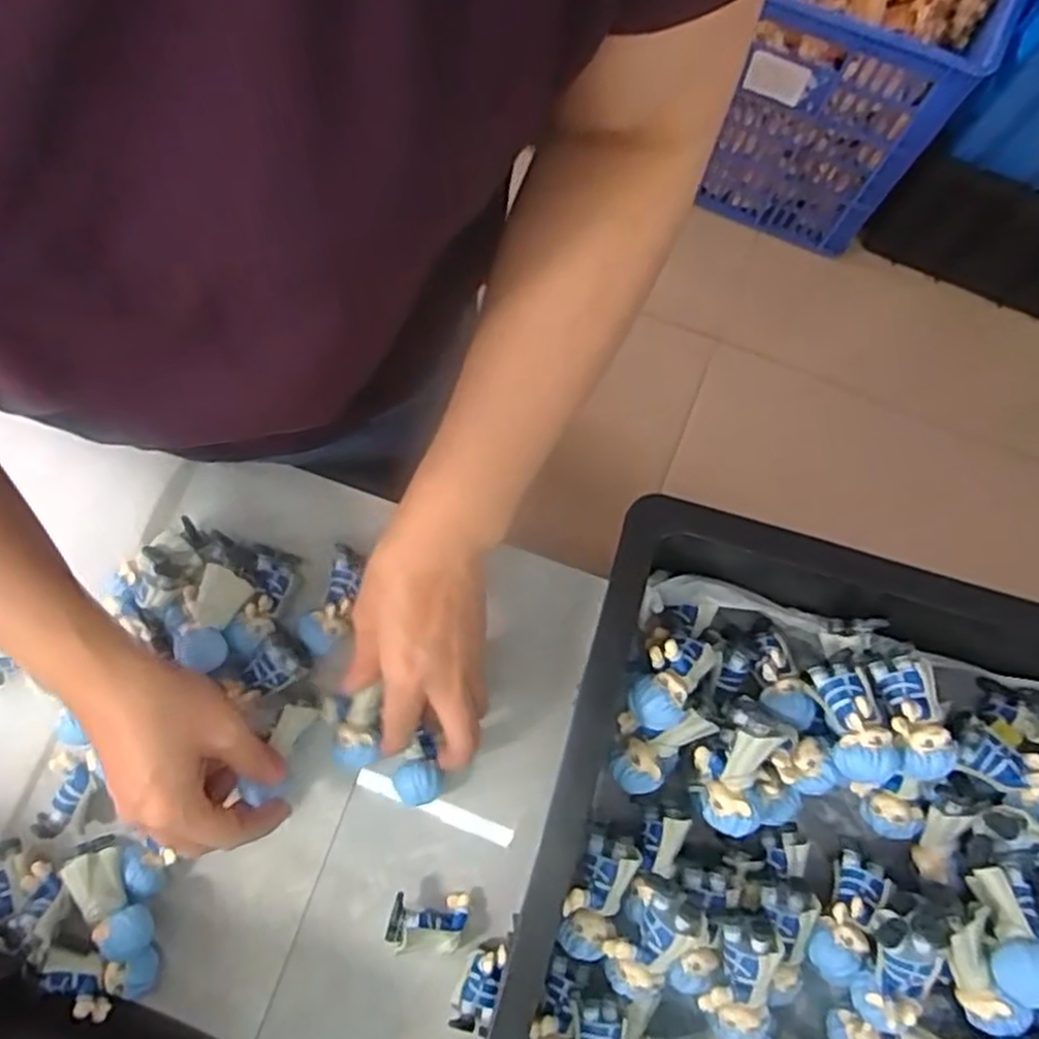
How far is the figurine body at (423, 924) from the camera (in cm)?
42.1
